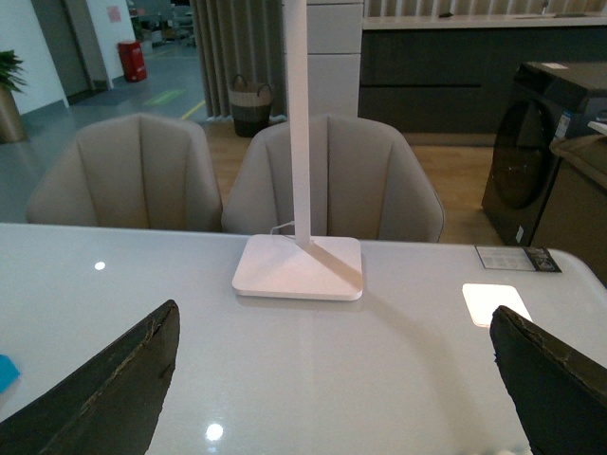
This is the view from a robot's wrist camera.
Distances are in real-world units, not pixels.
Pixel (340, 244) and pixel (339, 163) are 27.6 cm apart.
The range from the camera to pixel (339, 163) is 92.4 cm.
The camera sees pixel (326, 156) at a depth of 93.3 cm.
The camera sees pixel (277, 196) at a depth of 90.9 cm.
